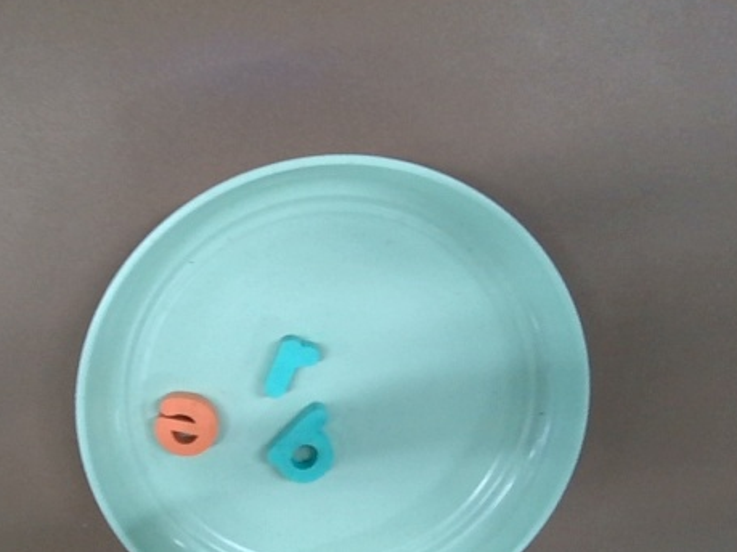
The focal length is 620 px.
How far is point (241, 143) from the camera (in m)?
0.231
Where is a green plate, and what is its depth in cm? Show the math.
Pixel: (460, 352)
Opposite edges: (101, 511), (561, 281)
Span in pixels = √((561 − 101)² + (511 − 281)²) = 514 px
Real span ≈ 19.5 cm
Distance = focal length × real span ÷ span in pixels = 620 × 19.5 ÷ 514 = 23.5 cm
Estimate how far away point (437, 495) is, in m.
0.275
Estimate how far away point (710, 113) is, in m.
0.238
